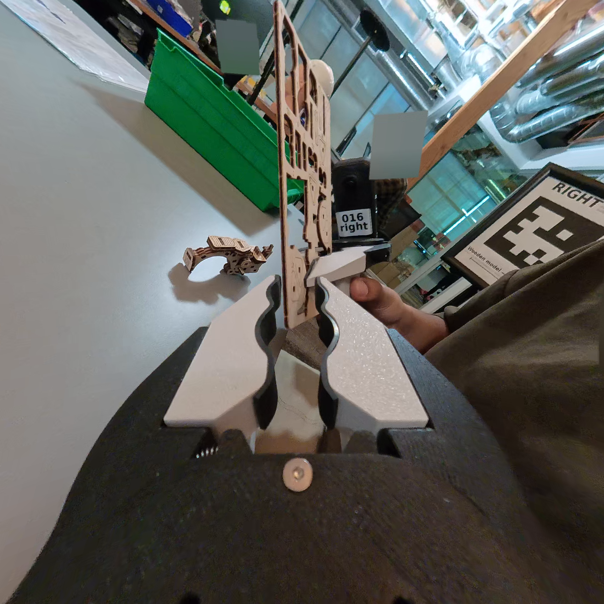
Is the camera closer to the grey table at pixel [81, 196] than to the framed marker sign at pixel [539, 228]?
A. No
B. Yes
Answer: B
How much distance lies between the green bin at pixel [209, 131] and the framed marker sign at pixel [539, 228], point to point?
A. 33.7 centimetres
B. 73.6 centimetres
Answer: B
As seen in the photo, which lies farther from the camera: the green bin at pixel [209, 131] or the thin laser-cut wooden parts sheet at pixel [283, 196]?
A. the thin laser-cut wooden parts sheet
B. the green bin
Answer: B
What is the distance between the camera and the partly built wooden model at pixel [243, 262]?
A. 25.6 centimetres
B. 16.9 centimetres
C. 38.8 centimetres
D. 11.2 centimetres
Answer: A
Along the viewing direction, how far away is the point at [182, 254]?
A. 40.5 centimetres
B. 115.2 centimetres
C. 24.0 centimetres
D. 68.3 centimetres
Answer: C
what depth is the point at [84, 228] at
A. 10.1 centimetres
B. 18.6 centimetres
Answer: B
